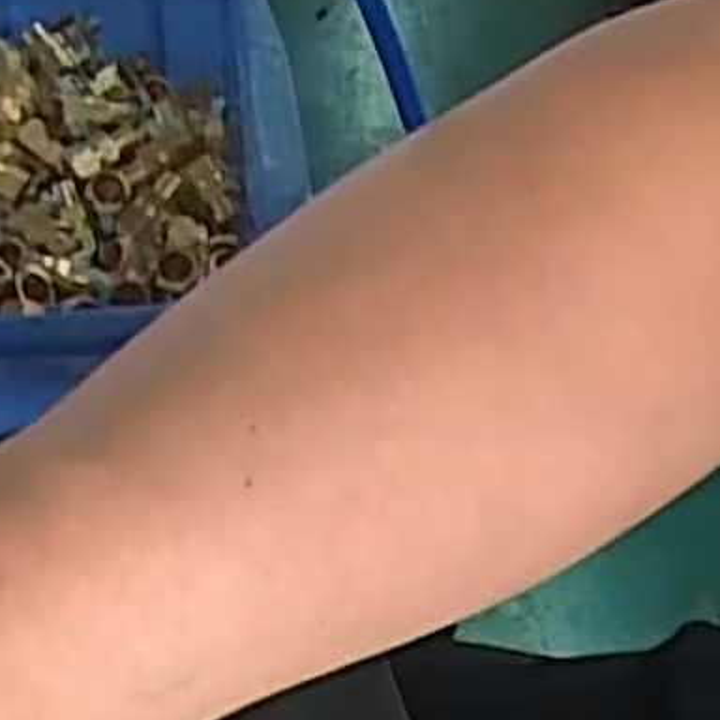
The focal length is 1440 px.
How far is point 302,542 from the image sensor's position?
251 mm

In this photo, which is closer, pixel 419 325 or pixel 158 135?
pixel 419 325

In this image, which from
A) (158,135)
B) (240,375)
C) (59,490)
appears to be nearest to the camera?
(59,490)

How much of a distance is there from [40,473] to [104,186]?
0.677ft

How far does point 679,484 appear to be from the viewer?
309 millimetres

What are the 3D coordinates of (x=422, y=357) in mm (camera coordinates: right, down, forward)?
(11, -1, 260)

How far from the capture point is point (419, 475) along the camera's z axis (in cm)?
26.1

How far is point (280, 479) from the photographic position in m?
0.248

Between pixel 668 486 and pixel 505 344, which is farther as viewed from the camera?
pixel 668 486

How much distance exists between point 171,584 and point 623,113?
131mm

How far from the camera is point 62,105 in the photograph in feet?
1.480

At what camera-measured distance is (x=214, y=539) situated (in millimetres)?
241

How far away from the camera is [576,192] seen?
278mm

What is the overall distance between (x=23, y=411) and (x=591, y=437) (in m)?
0.165

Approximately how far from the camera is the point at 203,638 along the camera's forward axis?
0.794 ft

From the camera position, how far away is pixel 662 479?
304 millimetres

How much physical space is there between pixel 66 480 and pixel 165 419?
0.023 metres

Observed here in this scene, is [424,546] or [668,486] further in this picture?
[668,486]

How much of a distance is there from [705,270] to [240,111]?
0.202m

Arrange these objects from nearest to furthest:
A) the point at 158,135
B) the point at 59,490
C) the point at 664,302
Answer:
the point at 59,490 < the point at 664,302 < the point at 158,135

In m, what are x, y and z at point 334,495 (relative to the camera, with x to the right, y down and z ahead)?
(-0.005, 0.024, 0.254)

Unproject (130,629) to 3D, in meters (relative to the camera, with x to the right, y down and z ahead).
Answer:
(-0.037, 0.043, 0.233)
